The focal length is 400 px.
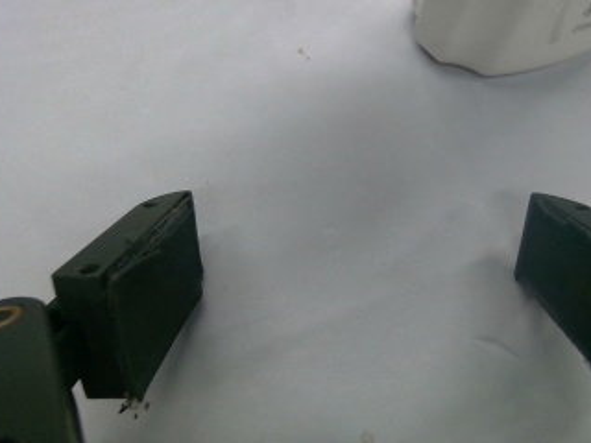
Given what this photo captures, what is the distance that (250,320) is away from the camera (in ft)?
0.331

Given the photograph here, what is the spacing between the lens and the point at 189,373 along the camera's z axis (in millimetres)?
97

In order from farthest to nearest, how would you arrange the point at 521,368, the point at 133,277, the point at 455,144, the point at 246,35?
the point at 246,35, the point at 455,144, the point at 521,368, the point at 133,277

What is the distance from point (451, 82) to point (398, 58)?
20 millimetres

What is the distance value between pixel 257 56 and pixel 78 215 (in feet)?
0.241

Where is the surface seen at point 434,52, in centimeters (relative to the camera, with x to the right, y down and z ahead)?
(4.5, -5.4, 12.5)

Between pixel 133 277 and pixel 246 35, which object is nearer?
pixel 133 277

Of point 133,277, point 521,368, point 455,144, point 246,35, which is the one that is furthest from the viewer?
point 246,35

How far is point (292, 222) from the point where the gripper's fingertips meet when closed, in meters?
0.021

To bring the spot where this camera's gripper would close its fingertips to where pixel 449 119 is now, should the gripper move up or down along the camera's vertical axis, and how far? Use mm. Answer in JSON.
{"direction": "up", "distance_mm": 34}

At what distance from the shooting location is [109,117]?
0.129 m

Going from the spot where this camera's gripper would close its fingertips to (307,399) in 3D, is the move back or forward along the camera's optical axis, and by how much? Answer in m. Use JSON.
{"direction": "back", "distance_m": 0.017}

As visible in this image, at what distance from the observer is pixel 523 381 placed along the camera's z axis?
0.089 m

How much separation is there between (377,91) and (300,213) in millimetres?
49

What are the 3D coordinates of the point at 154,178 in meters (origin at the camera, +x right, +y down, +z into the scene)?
(-0.040, -0.012, 0.119)

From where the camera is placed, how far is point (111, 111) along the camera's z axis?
13.0 cm

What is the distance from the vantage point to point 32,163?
0.124 m

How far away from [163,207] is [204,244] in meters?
0.024

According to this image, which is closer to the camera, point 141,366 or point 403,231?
point 141,366

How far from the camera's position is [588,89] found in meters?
0.120

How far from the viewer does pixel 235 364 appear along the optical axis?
3.82 inches

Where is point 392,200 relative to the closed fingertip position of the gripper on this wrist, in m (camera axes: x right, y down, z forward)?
(0.006, -0.008, 0.000)

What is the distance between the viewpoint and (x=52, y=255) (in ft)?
0.366

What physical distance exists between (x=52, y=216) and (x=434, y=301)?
105 mm

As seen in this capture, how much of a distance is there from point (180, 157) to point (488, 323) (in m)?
0.096

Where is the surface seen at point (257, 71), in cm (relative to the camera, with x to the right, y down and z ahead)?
(-1.2, -4.9, 13.2)

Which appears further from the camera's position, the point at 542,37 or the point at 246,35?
the point at 246,35
